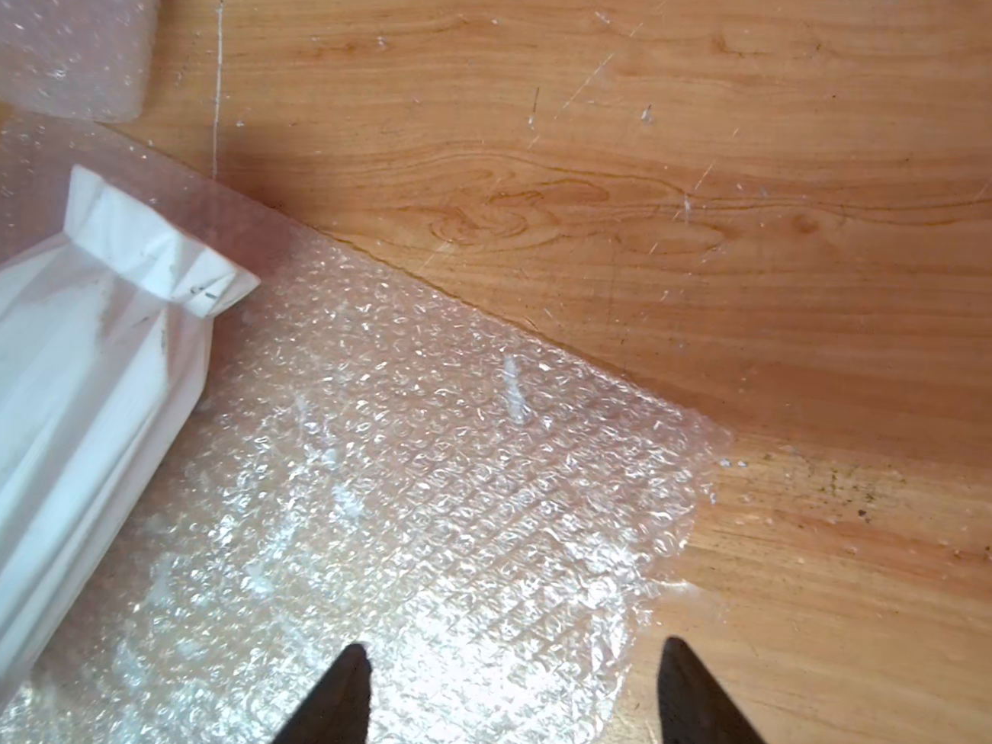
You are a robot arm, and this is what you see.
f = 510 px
<question>From the wrist camera, does the bubble wrap at [32, 5] show up left or right of the gripper?</question>
<answer>Left.</answer>
<question>How far ahead of the fingertips is the bubble wrap at [32, 5], measured along the gripper's pointing direction in cm?</question>
<answer>21.2 centimetres.</answer>
